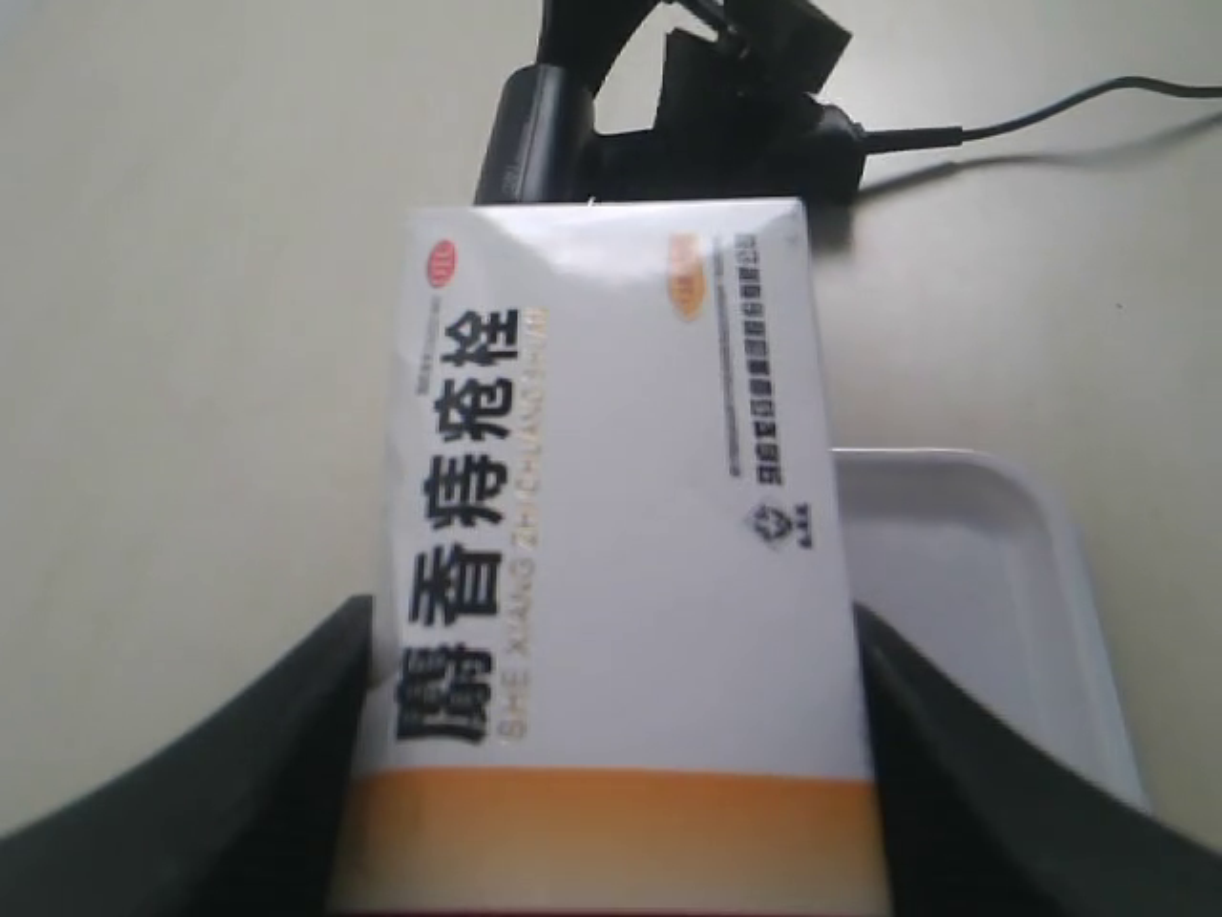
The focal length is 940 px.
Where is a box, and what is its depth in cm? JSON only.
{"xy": [613, 554], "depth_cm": 9.2}
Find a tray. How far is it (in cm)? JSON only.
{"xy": [993, 574], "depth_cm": 26.8}
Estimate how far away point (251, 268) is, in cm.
39.7
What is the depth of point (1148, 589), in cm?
26.1
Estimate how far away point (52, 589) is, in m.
0.314
